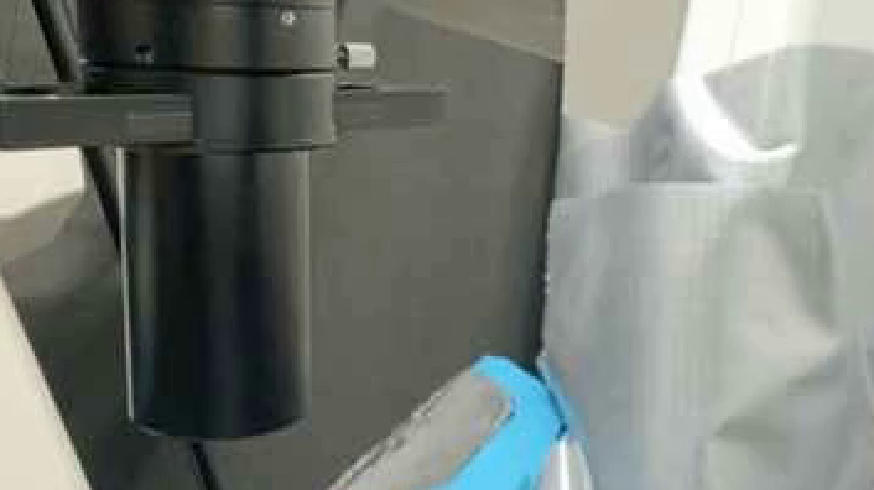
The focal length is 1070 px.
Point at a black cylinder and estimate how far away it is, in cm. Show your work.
Pixel: (216, 221)
Opposite edges: (215, 154), (215, 436)
Span in pixels = 436 - 154 = 282 px
Actual span: about 6.8 cm
Depth = focal length * actual span / span in pixels = 1070 * 6.8 / 282 = 25.8 cm
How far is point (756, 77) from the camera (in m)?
0.131
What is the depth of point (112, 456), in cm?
91.3
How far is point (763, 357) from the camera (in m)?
0.132
